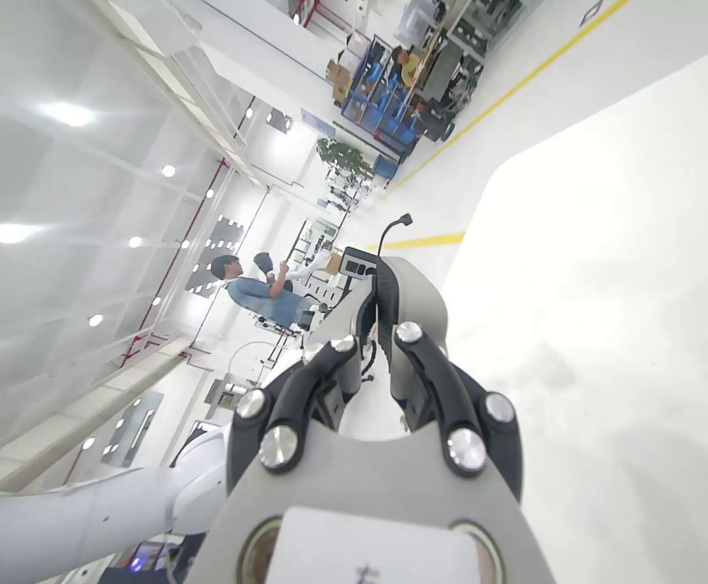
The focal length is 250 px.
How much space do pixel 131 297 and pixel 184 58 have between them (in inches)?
178.92

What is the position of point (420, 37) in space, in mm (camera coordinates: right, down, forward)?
(611, -3176, 3317)

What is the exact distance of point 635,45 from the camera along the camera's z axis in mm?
1228

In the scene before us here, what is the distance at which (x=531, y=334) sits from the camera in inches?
12.77

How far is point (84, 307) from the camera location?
415.9 centimetres

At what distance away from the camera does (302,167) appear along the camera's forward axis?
646.6cm

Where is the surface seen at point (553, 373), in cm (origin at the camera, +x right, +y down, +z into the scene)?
(20.2, 11.4, 28.0)

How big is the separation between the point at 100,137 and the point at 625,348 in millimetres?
5622

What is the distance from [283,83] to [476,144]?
3.41 metres

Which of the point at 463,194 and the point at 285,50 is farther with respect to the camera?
the point at 285,50

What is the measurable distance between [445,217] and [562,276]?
2160 mm

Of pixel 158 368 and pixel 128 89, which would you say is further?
pixel 158 368

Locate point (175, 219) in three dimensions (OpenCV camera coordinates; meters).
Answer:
(-4.537, -1.211, 5.579)

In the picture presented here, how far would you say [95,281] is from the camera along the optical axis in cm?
419.3

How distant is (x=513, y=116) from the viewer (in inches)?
80.06

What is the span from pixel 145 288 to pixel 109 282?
103.1 cm

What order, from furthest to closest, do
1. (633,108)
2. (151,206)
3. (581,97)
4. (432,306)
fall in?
(151,206)
(581,97)
(633,108)
(432,306)

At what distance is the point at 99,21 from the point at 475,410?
17.784 ft

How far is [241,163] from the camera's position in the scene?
235.23 inches

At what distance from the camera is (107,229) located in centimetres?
406.2

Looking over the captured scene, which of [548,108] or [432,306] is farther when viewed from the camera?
[548,108]

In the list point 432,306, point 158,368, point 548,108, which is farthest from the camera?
point 158,368

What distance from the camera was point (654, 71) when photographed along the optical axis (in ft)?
3.54
